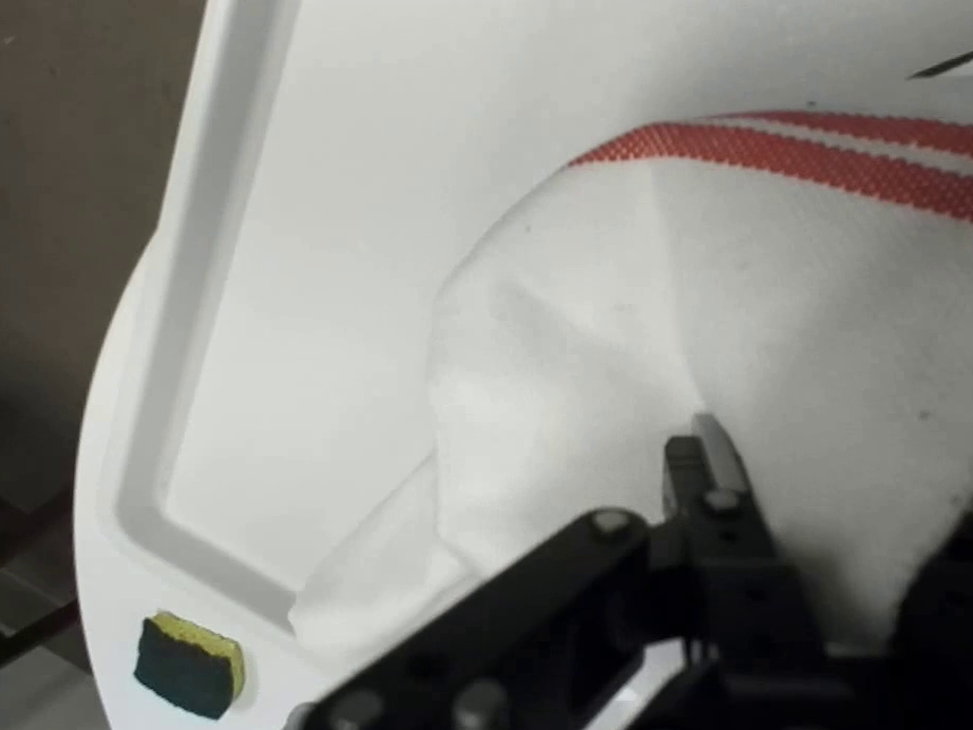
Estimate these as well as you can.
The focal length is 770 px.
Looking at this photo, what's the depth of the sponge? 474 mm
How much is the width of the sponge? 73 mm
